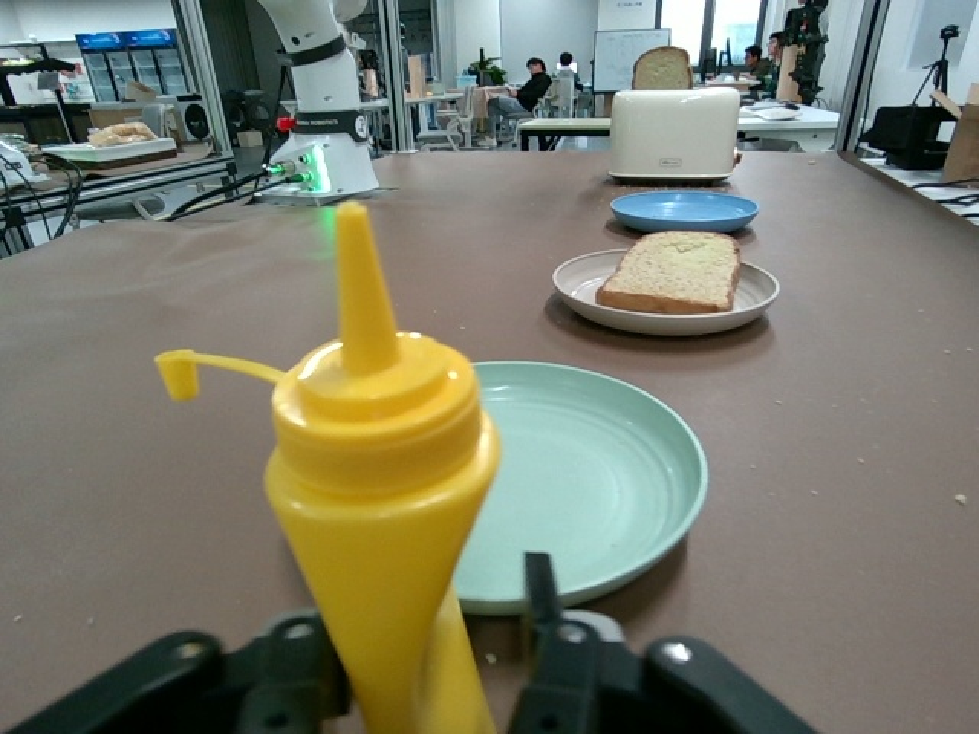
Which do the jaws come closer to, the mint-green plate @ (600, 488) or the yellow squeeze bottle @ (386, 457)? The yellow squeeze bottle
